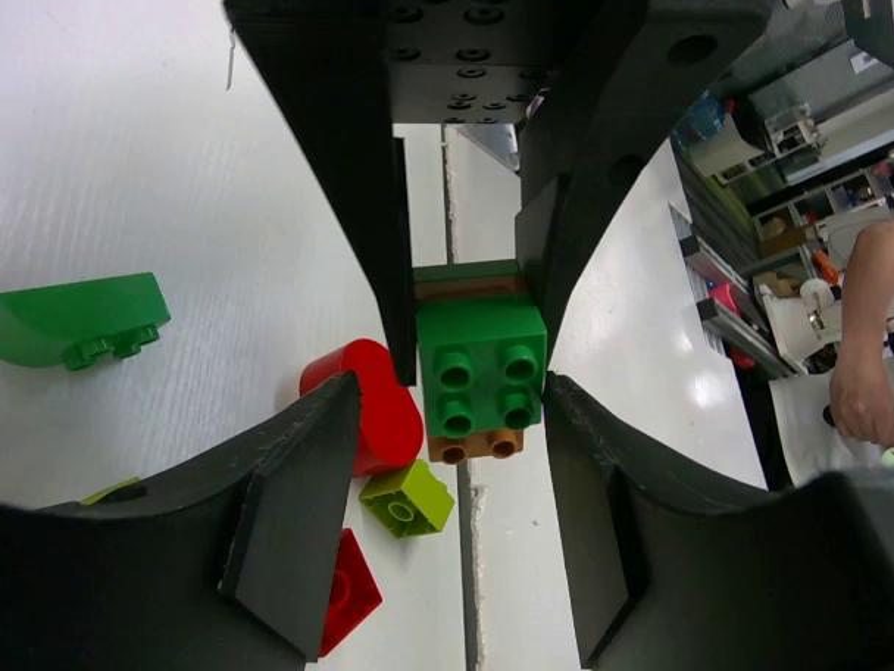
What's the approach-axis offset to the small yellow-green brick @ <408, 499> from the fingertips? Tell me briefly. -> The small yellow-green brick @ <408, 499>: 1.1 inches.
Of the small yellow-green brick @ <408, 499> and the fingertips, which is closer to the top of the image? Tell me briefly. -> The fingertips are nearer the top of the image than the small yellow-green brick @ <408, 499>.
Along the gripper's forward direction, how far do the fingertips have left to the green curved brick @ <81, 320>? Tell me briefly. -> Around 1.5 inches forward.
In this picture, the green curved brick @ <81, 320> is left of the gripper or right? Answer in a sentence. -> I'm going with left.
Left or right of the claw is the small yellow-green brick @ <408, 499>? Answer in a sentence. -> I'd say left.
